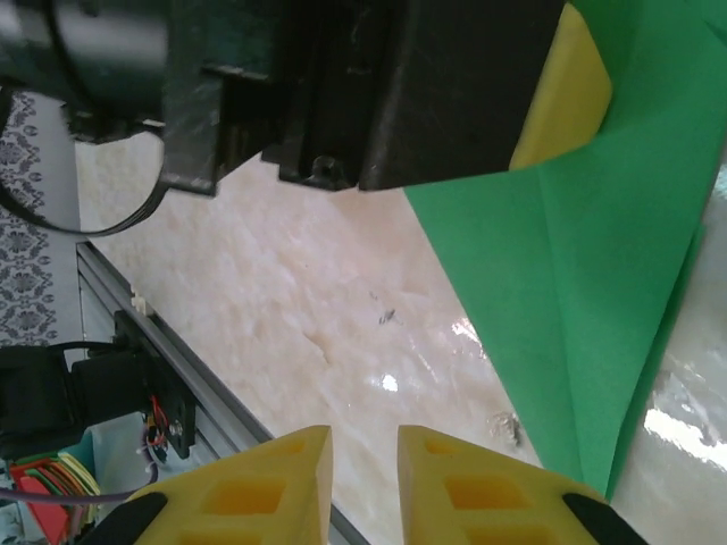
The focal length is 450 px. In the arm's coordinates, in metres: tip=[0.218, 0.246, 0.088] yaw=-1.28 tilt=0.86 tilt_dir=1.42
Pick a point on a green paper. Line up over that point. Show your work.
Green paper: at (561, 252)
Where the gripper would land: (541, 362)
Offset right in the image ~ 0.005 m
Offset up in the image ~ 0.037 m
Image right, in the arm's axes = (cos(yaw), sin(yaw)) = (cos(-1.28), sin(-1.28)) = (0.287, -0.958)
Image up, in the arm's axes = (-sin(yaw), cos(yaw)) = (0.958, 0.287)
Move = offset right * image right + offset up * image up = 0.005 * (0.287, -0.958) + 0.037 * (0.958, 0.287) = (0.037, 0.006) m
Target = tip + move = (0.218, 0.246) + (0.037, 0.006) = (0.255, 0.252) m
Distance to move = sqrt(0.037**2 + 0.006**2) = 0.037 m
Already lined up (within 0.02 m)? 0.037 >= 0.02, so no
